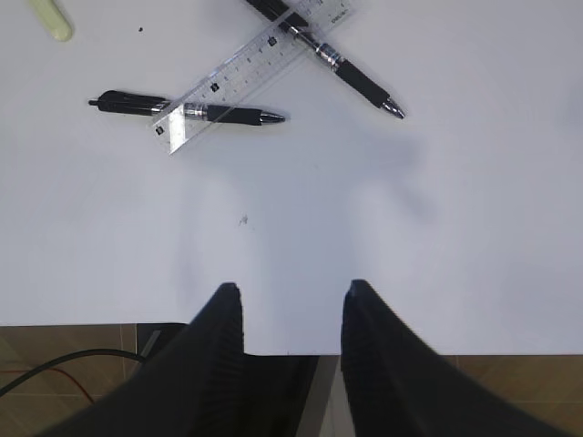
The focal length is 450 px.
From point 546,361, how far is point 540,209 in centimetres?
94.7

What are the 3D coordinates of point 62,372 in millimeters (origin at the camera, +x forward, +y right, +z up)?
(1196, -613, -455)

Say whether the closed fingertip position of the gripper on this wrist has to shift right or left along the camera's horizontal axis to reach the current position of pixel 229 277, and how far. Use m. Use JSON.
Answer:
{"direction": "left", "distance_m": 0.045}

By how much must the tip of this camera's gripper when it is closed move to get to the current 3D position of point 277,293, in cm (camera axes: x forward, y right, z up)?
(19.4, -1.0, -3.9)

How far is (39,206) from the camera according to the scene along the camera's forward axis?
13.74 inches

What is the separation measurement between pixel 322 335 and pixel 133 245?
0.506ft

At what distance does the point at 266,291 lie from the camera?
316mm

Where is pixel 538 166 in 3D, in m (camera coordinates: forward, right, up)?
(0.281, 0.153, 0.022)

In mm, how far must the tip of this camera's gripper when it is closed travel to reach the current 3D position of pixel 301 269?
191

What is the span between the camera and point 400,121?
0.969ft

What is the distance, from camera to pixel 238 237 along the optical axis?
0.319 m

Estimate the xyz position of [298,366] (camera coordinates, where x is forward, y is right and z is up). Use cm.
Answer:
(75.8, 0.8, -27.9)

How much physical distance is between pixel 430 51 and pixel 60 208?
0.291m

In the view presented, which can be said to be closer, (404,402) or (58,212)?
(404,402)

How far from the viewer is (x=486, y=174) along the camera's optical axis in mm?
286

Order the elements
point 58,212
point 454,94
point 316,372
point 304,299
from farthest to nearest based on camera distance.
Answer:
point 316,372 > point 58,212 > point 304,299 > point 454,94

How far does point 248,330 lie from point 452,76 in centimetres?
22.1

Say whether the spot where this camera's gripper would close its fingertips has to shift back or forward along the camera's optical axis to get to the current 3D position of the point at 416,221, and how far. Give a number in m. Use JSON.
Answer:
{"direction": "forward", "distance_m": 0.174}

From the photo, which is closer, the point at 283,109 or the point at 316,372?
the point at 283,109

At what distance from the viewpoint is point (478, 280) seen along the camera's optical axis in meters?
0.289

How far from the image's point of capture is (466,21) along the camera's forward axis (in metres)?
0.286

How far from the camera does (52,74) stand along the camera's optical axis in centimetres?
34.4

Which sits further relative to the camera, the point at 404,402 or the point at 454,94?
the point at 454,94

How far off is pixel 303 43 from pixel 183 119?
9.8cm

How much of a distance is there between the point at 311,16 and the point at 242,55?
5.2 cm

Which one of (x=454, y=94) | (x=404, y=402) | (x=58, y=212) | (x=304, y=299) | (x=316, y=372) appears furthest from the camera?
(x=316, y=372)

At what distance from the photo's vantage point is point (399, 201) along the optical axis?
0.975 ft
